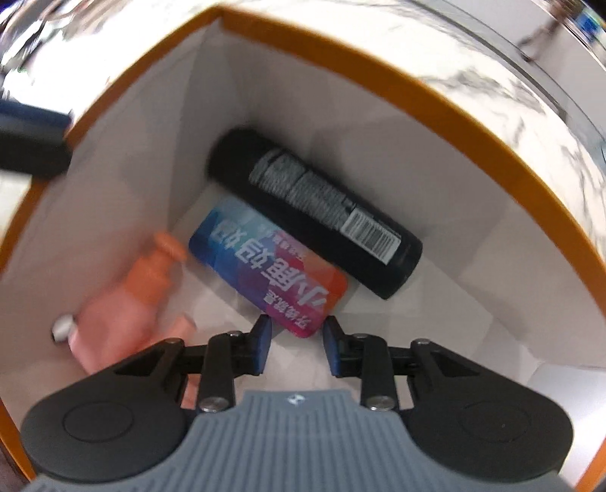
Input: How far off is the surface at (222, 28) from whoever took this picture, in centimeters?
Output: 10.1 centimeters
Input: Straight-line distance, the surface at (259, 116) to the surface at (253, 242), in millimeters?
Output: 82 millimeters
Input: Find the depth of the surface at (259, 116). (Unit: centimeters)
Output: 16.5 centimeters
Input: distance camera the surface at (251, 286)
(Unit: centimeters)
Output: 15.5 centimeters
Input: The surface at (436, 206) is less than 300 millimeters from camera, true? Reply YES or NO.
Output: YES
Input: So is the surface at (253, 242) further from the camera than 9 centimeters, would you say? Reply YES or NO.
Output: YES
